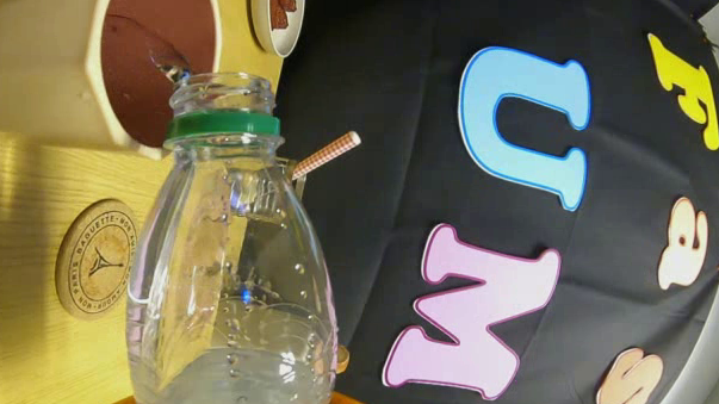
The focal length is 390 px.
| the round wooden coaster near (95, 258)/the spot at (28, 35) closer to camera | The spot at (28, 35) |
| the striped straw near (327, 155) z distance from camera | 36 centimetres |
| viewer distance to the spot at (80, 350) | 20 centimetres |
| the spot at (186, 281) distance from viewpoint | 8 centimetres |
| nearest pick (the wooden cup near (64, 45), the spot at (261, 371)) | The wooden cup near (64, 45) |
| the spot at (197, 187) vs the spot at (444, 385) closest | The spot at (197, 187) |
| 3D dist the spot at (28, 35) to the round wooden coaster near (95, 258) | 20 centimetres |
